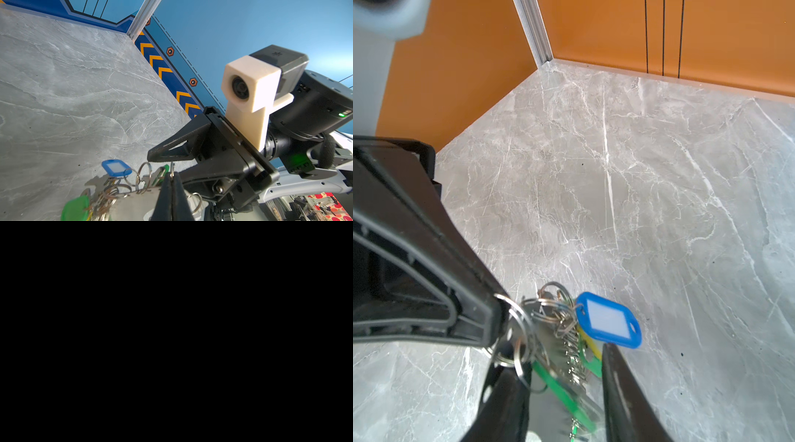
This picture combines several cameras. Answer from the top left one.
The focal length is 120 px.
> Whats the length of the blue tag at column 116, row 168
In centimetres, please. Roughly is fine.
3 cm
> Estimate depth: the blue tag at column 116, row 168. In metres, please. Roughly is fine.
0.14 m
